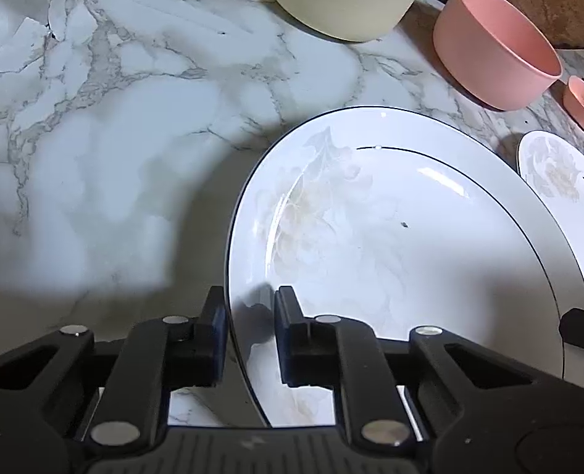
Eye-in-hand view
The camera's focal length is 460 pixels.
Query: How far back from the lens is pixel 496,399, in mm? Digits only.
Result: 70
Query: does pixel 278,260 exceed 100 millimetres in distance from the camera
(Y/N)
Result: Y.
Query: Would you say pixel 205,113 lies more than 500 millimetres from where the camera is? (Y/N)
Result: N.
